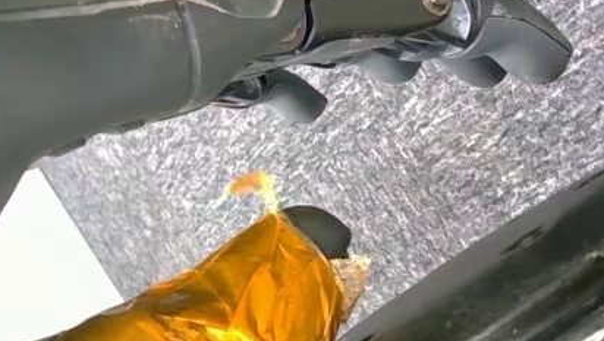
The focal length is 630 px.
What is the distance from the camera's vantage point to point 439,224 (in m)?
0.798

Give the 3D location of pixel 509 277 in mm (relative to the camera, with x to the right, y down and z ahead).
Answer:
(30, 15, 87)

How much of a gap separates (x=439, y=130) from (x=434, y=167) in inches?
1.87

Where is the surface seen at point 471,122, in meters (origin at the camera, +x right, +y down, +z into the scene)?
(0.198, -0.057, 0.728)

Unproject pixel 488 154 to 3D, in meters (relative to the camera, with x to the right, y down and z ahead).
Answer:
(0.220, -0.020, 0.726)

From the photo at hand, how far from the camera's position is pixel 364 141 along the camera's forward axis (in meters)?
0.838

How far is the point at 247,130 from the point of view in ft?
3.187

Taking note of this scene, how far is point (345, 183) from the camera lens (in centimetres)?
87.9

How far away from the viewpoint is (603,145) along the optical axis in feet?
2.080

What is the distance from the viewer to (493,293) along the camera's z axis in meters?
0.086

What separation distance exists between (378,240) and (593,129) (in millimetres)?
338

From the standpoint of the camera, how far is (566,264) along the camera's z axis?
82 mm

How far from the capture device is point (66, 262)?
4.086ft

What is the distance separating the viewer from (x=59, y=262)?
123.9 centimetres

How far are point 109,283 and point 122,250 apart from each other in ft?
0.234

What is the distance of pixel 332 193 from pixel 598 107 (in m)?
0.391

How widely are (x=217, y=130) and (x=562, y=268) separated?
946 mm

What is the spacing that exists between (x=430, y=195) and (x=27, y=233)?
0.785m
